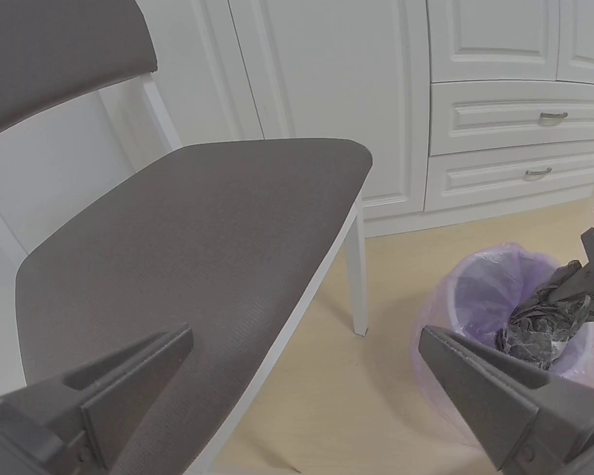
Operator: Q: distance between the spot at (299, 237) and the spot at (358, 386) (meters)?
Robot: 0.439
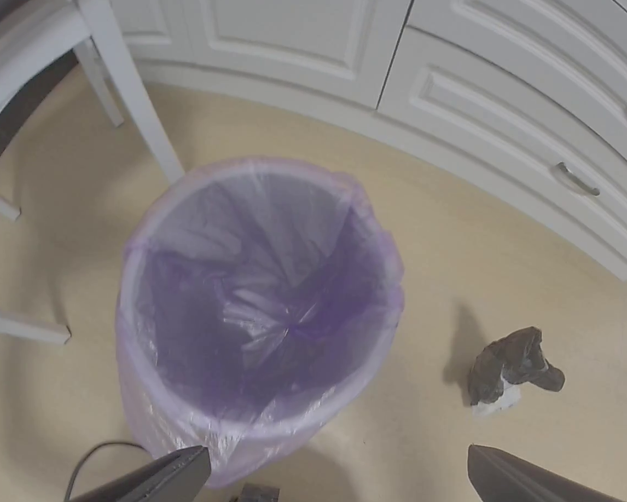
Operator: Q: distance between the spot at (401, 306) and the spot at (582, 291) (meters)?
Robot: 0.645
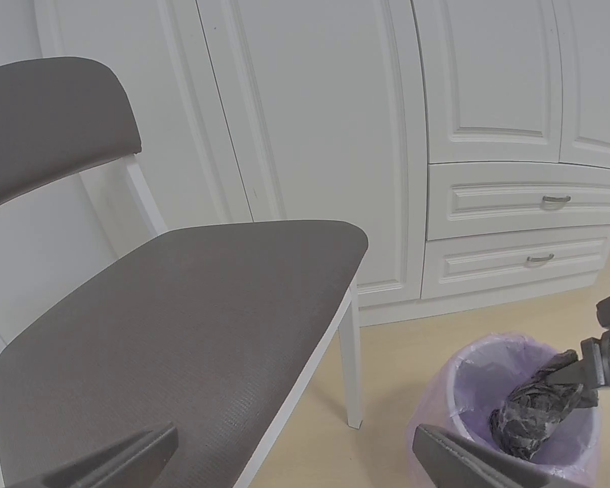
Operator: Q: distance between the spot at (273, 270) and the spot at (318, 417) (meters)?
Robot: 0.453
